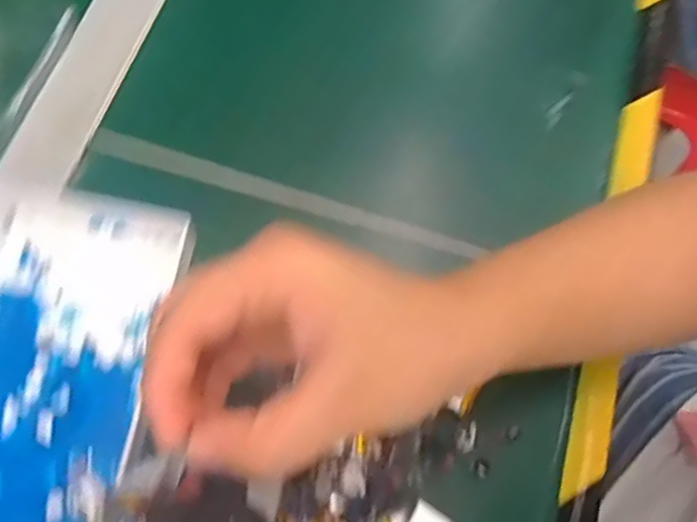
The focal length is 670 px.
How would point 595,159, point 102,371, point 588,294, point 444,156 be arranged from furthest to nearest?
point 444,156
point 595,159
point 102,371
point 588,294

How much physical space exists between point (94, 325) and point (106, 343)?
0.036 feet

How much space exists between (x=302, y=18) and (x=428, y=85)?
17.3 centimetres

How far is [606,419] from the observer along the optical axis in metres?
0.325

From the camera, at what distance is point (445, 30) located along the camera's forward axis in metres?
0.738

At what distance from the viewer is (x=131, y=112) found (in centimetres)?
89.6

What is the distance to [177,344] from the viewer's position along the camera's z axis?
0.210m

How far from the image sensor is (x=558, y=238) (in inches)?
11.24

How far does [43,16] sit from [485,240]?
2.143 ft

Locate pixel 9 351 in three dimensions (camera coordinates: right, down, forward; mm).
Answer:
(-162, 43, 316)

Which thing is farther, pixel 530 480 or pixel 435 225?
pixel 435 225

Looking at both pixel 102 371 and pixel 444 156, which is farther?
pixel 444 156

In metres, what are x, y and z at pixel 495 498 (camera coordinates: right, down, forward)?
(0.074, 0.119, 0.341)

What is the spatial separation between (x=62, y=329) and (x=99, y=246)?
44 mm

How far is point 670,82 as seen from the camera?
818 mm

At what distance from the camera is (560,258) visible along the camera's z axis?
27.2 centimetres

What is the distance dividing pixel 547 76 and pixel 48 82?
52.7 centimetres

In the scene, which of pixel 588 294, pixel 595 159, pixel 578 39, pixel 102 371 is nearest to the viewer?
pixel 588 294

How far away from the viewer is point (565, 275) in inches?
10.30

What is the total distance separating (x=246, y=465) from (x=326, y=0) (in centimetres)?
68.1

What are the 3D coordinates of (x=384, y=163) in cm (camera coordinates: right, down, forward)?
(4.9, -13.3, 91.1)

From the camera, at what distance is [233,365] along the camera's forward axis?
25.9 centimetres

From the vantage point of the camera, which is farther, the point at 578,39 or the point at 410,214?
the point at 410,214
